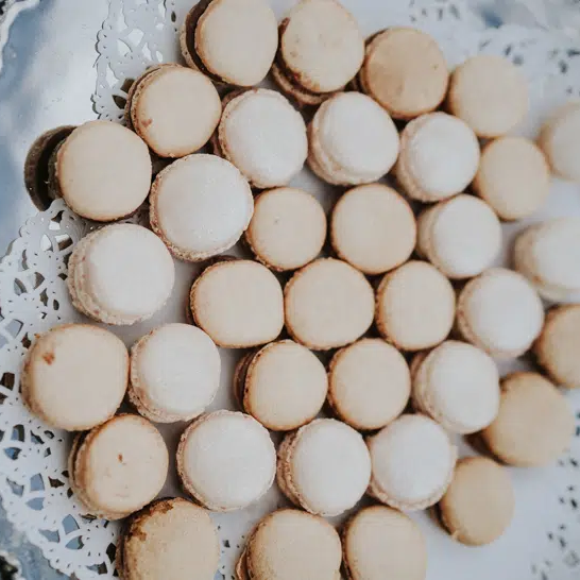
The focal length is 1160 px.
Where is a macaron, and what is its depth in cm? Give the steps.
Location: (74, 376)
Edges: (33, 413), (118, 338)
Apparent size = sqrt((118 - 33)^2 + (413 - 338)^2) = 113 px
Actual size ≈ 4.5 cm
Depth = focal length * actual size / apparent size = 1160 * 4.5 / 113 = 46.2 cm
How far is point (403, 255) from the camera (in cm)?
51.9
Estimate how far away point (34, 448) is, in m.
0.463
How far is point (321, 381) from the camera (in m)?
0.503
